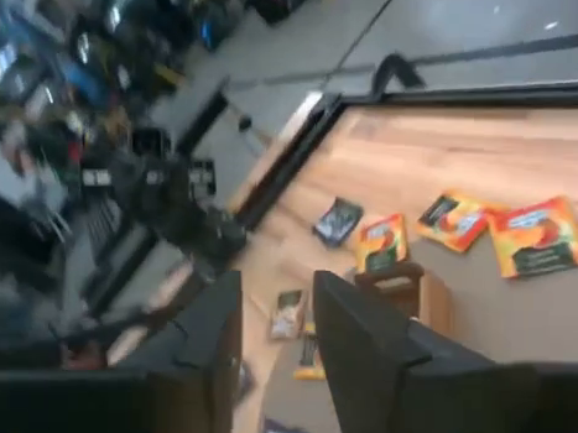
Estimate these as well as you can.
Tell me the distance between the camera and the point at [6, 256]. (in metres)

3.80 m

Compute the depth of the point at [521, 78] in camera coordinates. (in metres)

1.77 m

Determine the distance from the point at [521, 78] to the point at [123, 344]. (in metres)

1.82 m

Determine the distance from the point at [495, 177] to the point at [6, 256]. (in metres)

4.59 m

